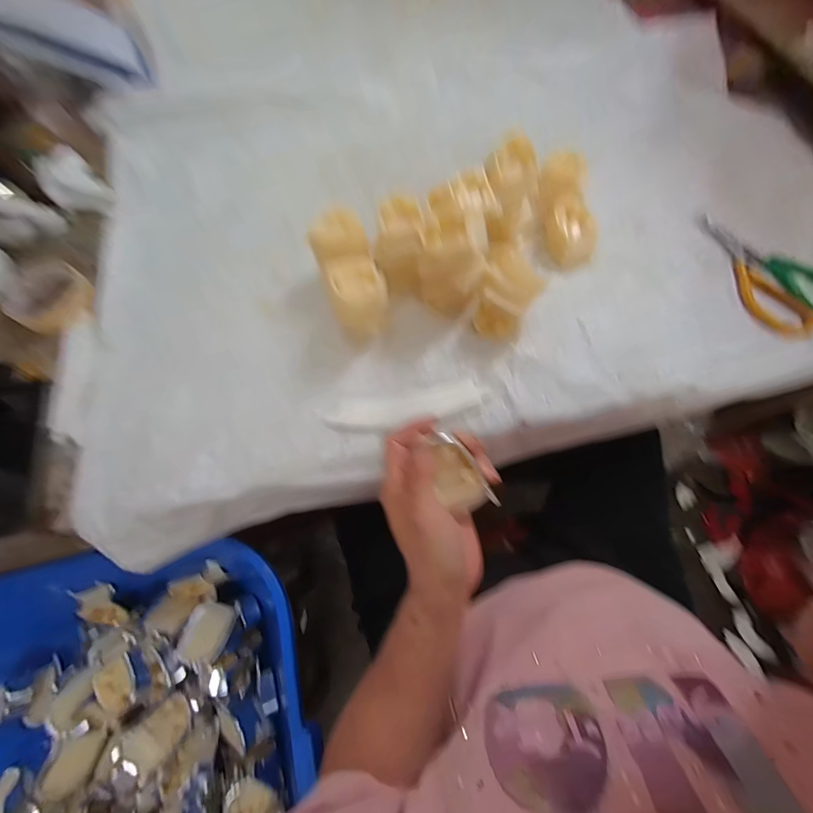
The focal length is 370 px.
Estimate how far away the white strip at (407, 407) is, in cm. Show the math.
Endpoints: (326, 424), (490, 395)
Real span ≈ 17.2 cm
Span in pixels = sqrt((490 - 326)^2 + (424 - 395)^2) = 167 px
Distance = focal length * real span / span in pixels = 370 * 17.2 / 167 = 38.1 cm
